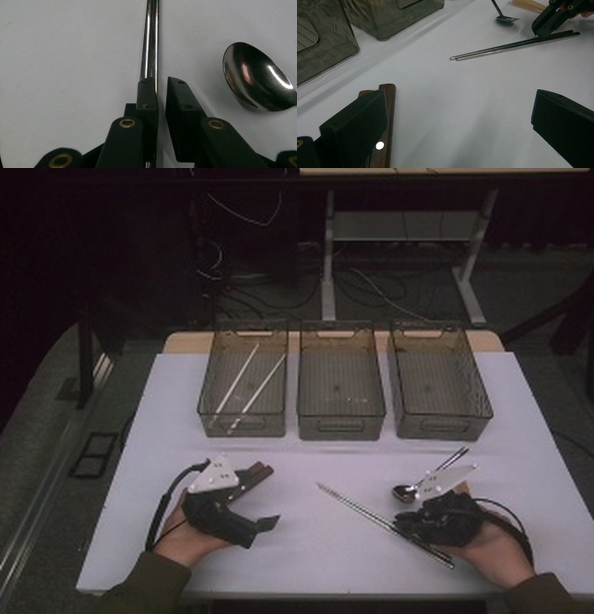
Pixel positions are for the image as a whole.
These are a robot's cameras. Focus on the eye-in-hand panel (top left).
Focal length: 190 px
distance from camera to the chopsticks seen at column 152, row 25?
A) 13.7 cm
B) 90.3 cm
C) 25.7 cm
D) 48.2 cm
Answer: A
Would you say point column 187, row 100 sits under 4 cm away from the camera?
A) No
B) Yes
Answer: A
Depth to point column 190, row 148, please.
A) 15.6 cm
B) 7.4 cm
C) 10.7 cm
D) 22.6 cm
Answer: B
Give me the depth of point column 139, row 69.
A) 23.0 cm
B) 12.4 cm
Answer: B
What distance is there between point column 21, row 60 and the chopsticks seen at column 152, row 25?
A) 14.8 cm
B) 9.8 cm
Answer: B
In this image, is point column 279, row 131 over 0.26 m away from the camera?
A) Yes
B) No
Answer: B
